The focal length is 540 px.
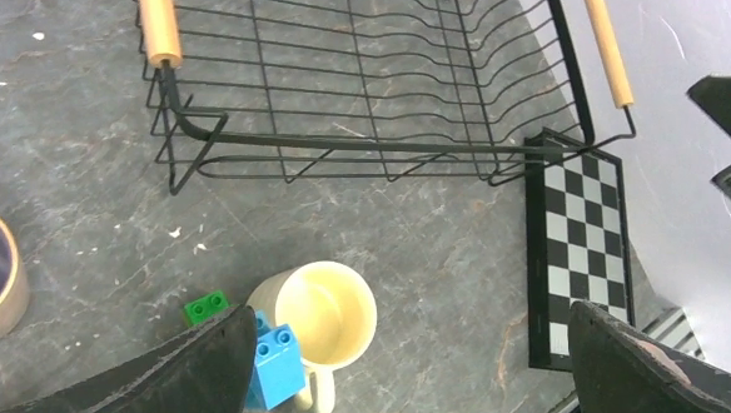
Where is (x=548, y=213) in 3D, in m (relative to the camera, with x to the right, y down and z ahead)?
(0.234, 0.009, 0.671)

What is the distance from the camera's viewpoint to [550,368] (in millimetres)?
627

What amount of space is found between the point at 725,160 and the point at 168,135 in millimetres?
679

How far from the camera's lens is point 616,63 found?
553mm

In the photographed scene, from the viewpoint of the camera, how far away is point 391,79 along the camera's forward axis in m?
0.664

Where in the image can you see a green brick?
[205,307]

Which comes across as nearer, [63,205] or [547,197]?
[63,205]

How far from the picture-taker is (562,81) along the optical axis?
0.821 meters

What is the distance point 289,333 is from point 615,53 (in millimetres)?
443

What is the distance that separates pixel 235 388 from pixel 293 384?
252 millimetres

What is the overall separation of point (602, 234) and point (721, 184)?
0.510 metres

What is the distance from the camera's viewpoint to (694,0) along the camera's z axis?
0.667 m

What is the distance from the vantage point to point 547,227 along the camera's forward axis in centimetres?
66.2

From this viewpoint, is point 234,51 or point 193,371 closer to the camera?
point 193,371

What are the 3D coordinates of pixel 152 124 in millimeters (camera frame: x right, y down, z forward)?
(-193, -74, 520)

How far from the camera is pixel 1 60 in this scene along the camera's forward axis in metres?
0.483

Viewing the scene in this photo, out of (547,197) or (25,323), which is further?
(547,197)

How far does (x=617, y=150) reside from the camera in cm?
81.0
